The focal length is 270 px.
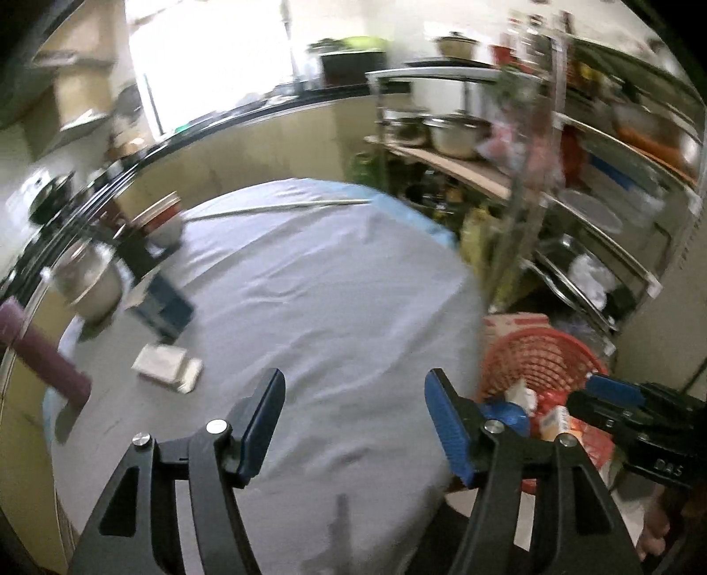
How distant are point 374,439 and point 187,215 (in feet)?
2.424

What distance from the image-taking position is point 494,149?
0.554 m

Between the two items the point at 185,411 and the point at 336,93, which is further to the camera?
the point at 336,93

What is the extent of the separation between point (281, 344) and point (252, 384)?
5.9cm

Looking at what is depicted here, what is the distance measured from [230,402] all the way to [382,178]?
41.39 inches

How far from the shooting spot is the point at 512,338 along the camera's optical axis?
0.325 m

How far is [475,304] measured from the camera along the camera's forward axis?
0.306 metres

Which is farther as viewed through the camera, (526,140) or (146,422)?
(526,140)

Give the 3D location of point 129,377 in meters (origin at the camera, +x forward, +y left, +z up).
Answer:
(0.289, 0.331, -0.110)

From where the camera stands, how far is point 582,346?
294 millimetres

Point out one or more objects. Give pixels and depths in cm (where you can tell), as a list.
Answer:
- purple cylinder (44, 354)
- steel pot (91, 277)
- dark blue box (170, 305): 31.5 cm
- small white box (166, 365): 27.8 cm
- grey tablecloth (318, 310): 33.5 cm

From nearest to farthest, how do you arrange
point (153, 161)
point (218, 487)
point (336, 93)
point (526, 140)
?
point (218, 487)
point (526, 140)
point (153, 161)
point (336, 93)

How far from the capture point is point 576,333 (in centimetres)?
57.3

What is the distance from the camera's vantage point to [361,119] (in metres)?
1.345

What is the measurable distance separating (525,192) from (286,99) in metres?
1.424

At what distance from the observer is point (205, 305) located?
367 millimetres

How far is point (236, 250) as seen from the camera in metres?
0.458

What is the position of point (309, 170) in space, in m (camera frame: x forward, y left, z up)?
(1.470, 0.259, 0.798)
